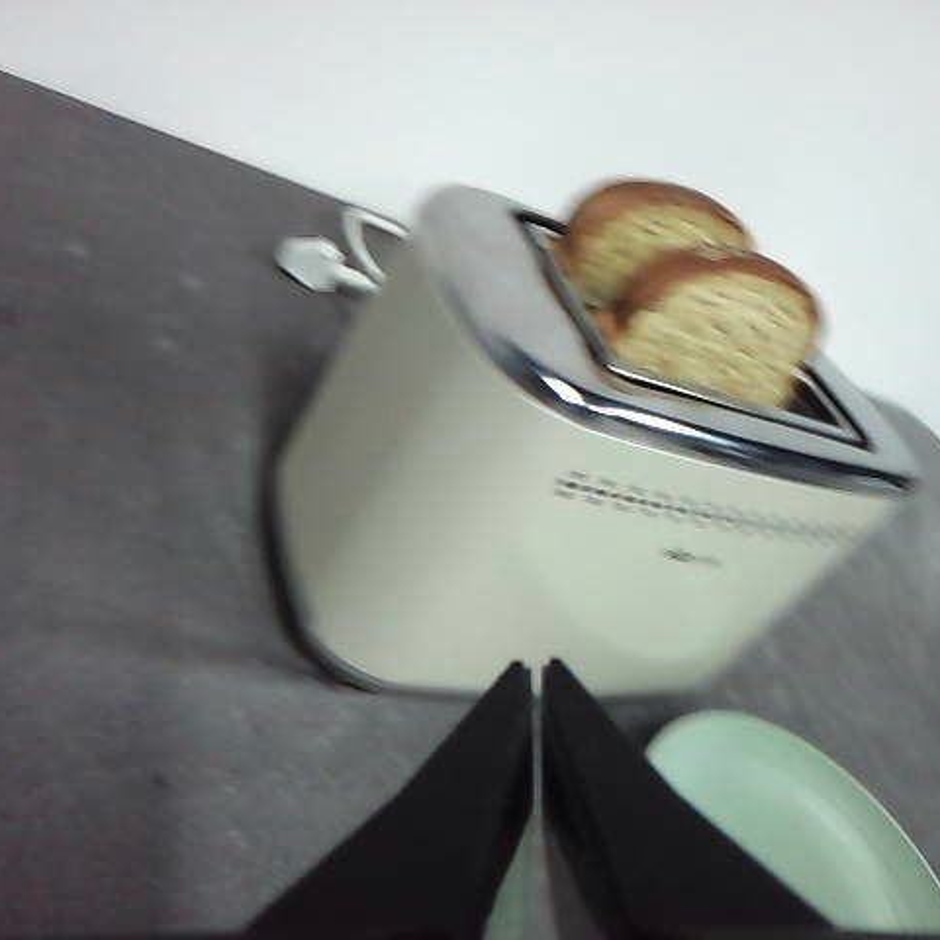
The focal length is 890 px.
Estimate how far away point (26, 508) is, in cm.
37.0
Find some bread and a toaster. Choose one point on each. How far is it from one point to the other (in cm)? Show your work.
Bread: pixel (633, 220), depth: about 37.1 cm
Toaster: pixel (498, 494), depth: about 31.1 cm
Difference in the image plane: about 12.5 cm
Depth difference = 37.1 - 31.1 = 6.0 cm
Total distance = sqrt(difference in the image plane^2 + depth difference^2) = sqrt(12.5^2 + 6.0^2) = 13.9 cm
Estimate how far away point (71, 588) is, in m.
0.353
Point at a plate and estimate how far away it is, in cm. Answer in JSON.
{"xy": [768, 788], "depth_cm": 47.8}
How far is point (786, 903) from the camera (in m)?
0.069
